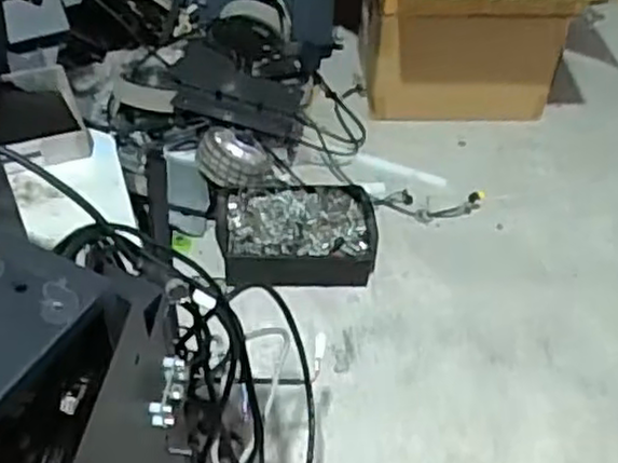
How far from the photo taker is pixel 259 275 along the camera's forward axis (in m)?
1.17

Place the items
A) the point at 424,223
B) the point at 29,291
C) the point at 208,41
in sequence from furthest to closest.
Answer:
the point at 208,41
the point at 424,223
the point at 29,291

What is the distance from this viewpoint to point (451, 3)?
1351mm

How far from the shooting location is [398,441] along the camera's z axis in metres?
1.01

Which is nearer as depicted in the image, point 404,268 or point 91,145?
point 91,145

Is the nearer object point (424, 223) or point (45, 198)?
point (45, 198)

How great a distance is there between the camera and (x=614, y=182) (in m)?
1.48

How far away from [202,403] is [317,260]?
53.4cm

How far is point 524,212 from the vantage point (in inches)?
52.63

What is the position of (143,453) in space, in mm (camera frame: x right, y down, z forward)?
(-104, 140, 480)

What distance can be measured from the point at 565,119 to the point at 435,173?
36.1 centimetres

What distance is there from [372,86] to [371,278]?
450 mm

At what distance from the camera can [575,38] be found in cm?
176.0

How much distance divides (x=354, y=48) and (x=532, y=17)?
17.26 inches

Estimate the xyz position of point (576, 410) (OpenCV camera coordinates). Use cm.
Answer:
(36.4, 24.4, 104.8)

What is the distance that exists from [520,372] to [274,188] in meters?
0.49

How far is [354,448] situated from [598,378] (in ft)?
1.19

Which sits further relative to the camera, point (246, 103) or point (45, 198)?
point (246, 103)

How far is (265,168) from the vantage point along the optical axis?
1310 mm

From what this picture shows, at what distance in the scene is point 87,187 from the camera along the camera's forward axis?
1067mm

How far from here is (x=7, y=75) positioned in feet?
4.05

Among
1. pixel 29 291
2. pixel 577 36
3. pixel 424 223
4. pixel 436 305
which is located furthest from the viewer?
pixel 577 36

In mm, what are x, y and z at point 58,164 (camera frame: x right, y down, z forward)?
(-355, -95, 1080)
